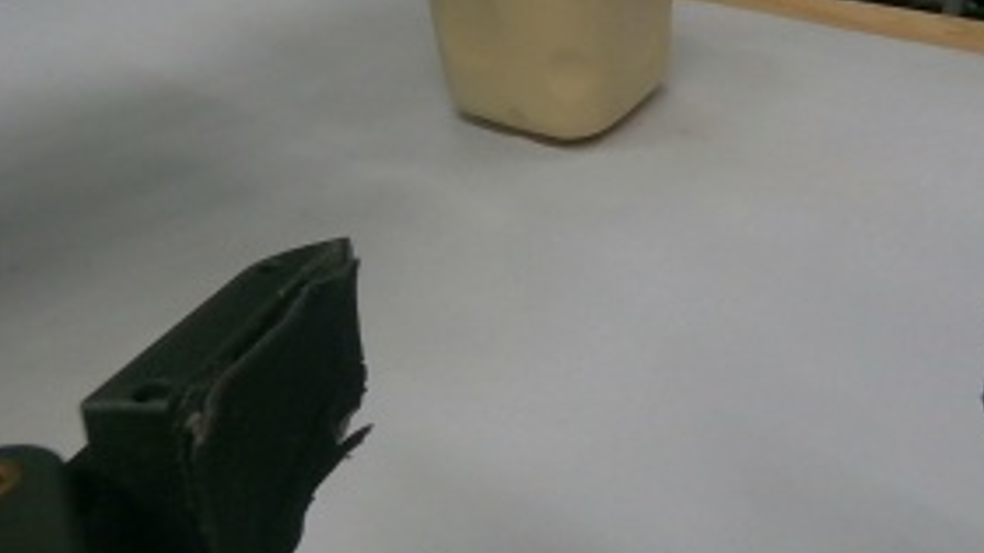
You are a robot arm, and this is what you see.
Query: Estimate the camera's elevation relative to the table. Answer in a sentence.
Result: It's 16.0 cm up.
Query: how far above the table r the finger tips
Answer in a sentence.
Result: I'd estimate 8.7 cm.
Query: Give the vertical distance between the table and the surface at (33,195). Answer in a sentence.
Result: Its height is 0.0 cm.
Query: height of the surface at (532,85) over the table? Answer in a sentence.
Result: Its height is 2.9 cm.
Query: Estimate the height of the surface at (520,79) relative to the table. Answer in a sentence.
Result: Its height is 3.1 cm.
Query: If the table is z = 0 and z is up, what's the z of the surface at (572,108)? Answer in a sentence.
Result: It's 2.0 cm up.
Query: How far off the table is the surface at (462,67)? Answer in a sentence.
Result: It's 2.9 cm up.
